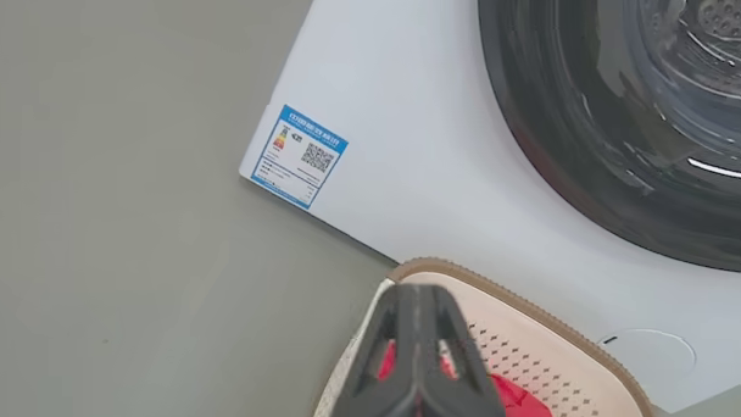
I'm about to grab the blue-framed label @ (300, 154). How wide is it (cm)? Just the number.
7.3
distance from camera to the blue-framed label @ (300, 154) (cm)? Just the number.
64.3
